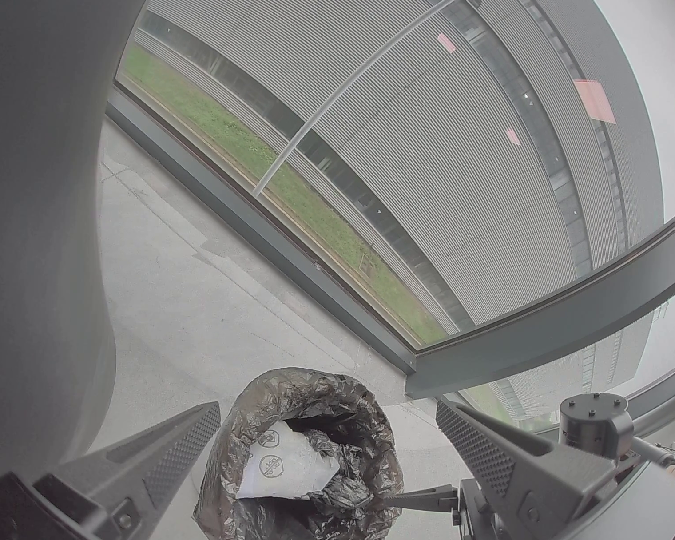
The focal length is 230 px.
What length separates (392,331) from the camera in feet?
2.560

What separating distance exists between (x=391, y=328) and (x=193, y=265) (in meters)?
0.636

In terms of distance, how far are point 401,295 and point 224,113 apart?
0.710 meters

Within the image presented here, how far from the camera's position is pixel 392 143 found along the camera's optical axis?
0.471m

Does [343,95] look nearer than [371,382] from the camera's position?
Yes

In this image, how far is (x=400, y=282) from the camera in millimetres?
692

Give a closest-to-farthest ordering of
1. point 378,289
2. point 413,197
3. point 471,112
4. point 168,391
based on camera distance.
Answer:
1. point 168,391
2. point 471,112
3. point 413,197
4. point 378,289

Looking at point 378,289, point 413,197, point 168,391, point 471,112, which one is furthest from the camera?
point 378,289

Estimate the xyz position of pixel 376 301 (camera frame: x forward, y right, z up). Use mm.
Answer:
(750, 128, -103)

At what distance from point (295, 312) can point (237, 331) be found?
0.171 metres

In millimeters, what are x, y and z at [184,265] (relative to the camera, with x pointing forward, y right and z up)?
(422, -315, 14)

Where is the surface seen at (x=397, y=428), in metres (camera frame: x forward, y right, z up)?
(0.631, 0.201, -0.505)

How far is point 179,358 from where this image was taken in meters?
0.331

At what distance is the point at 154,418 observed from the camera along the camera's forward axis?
253 mm

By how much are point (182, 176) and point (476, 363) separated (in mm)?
1067

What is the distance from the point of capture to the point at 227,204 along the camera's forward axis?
0.534 m

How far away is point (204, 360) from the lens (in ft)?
1.188

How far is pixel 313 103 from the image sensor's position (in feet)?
1.455

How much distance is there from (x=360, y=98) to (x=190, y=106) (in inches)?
16.71

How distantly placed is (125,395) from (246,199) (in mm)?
521

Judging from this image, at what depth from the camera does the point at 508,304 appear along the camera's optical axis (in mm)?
640

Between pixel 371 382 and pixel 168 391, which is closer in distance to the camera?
pixel 168 391

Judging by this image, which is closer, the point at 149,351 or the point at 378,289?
the point at 149,351
